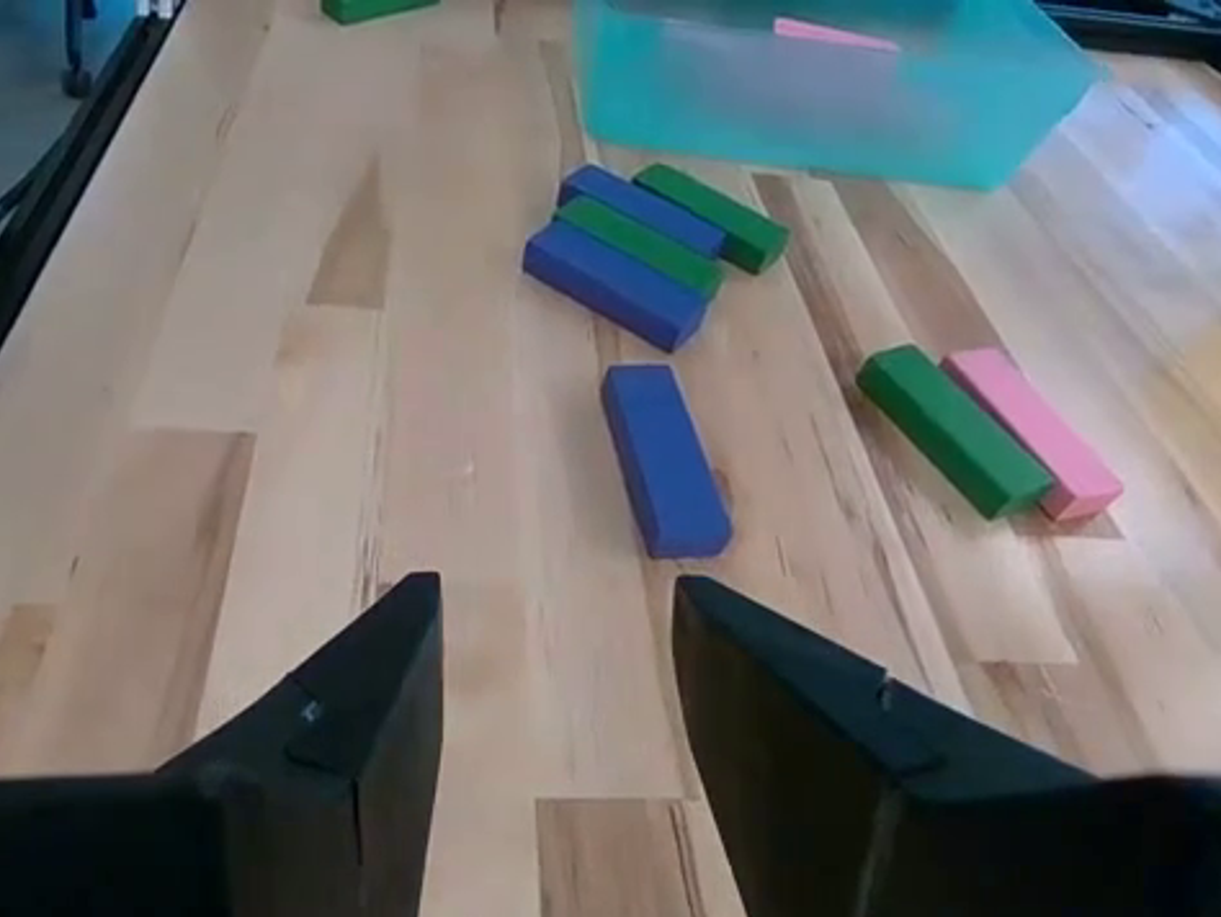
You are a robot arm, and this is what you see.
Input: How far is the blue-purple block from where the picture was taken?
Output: 0.281 m
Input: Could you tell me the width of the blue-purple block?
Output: 0.028 m
